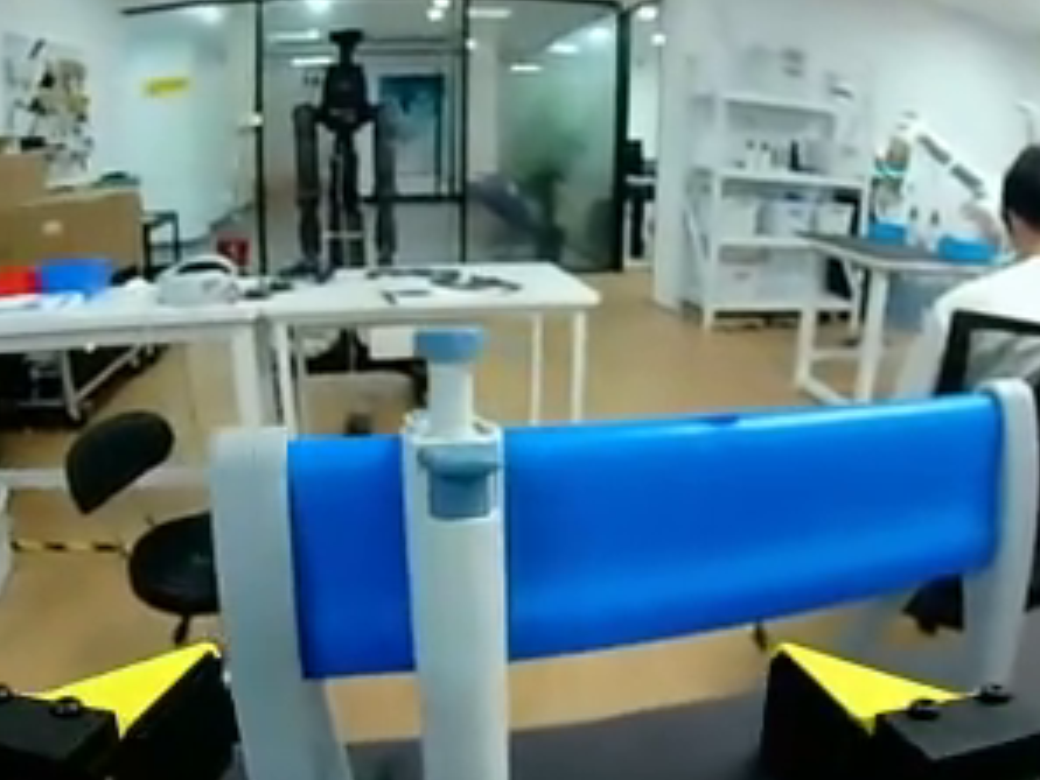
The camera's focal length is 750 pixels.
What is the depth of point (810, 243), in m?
3.089
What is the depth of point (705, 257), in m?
4.458
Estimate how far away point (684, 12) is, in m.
4.196
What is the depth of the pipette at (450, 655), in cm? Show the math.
Actual size: about 2.3 cm
Edge pixels: (413, 656), (504, 654)
Size in the image = sqrt((504 - 413)^2 + (656 - 654)^2) = 91 px
Depth = focal length * actual size / size in the image = 750 * 2.3 / 91 = 19.0 cm
